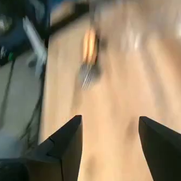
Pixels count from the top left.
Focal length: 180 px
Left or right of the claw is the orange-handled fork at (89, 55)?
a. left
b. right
a
